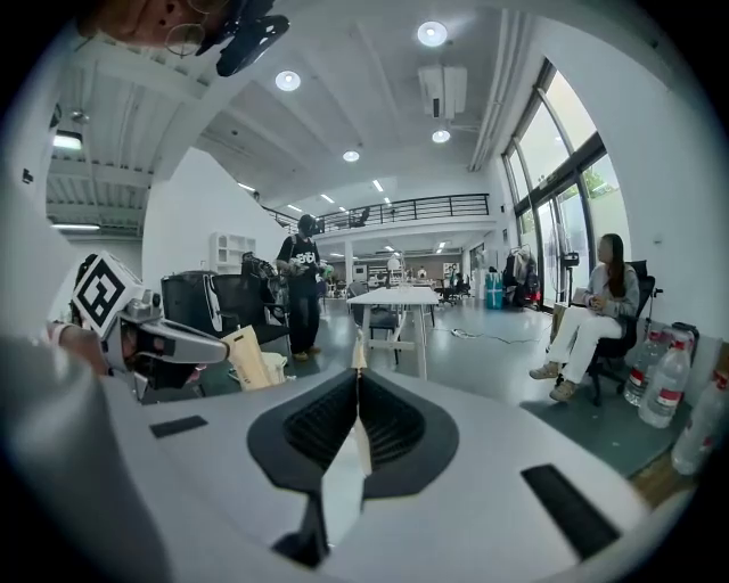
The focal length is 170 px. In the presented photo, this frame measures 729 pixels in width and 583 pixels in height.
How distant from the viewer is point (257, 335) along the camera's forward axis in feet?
4.155

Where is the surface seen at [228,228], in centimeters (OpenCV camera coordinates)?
(-282.3, -124.1, 298.7)

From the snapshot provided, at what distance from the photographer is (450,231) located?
5162 mm

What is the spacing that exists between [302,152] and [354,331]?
6597 millimetres

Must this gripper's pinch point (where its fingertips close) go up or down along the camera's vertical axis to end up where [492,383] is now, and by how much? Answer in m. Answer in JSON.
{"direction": "down", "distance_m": 0.727}

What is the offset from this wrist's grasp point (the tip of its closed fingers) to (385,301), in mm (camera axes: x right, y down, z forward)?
(147, 33, 946)

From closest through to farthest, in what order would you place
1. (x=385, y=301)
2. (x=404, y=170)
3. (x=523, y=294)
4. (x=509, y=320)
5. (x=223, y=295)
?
(x=385, y=301)
(x=223, y=295)
(x=509, y=320)
(x=523, y=294)
(x=404, y=170)

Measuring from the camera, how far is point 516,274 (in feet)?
10.113

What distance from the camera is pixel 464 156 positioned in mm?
4468

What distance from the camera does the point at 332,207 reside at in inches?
301.45

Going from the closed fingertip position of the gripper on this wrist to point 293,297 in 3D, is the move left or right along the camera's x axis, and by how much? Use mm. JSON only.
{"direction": "left", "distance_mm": 714}

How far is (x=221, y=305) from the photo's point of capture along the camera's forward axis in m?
1.260

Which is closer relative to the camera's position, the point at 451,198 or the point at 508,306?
the point at 508,306

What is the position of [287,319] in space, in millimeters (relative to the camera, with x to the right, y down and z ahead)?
(-759, 325, 1647)

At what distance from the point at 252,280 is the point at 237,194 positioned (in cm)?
304.9

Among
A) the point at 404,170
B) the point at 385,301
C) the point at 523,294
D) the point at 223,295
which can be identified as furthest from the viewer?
the point at 404,170

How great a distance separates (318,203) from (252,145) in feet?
12.236

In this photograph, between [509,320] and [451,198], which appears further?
[451,198]

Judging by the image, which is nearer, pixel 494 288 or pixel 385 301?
pixel 385 301

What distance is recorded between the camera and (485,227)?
4578 mm

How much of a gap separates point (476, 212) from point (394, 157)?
3374 mm

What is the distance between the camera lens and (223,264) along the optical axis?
2.824 metres

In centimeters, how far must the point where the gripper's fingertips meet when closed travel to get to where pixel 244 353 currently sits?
16.8

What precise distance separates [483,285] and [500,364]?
14.306 feet

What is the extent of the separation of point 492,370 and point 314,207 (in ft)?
28.537

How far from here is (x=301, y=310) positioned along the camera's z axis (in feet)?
5.694

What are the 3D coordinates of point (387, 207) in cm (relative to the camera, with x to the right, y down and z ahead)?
(92.8, -294.8, 602.8)
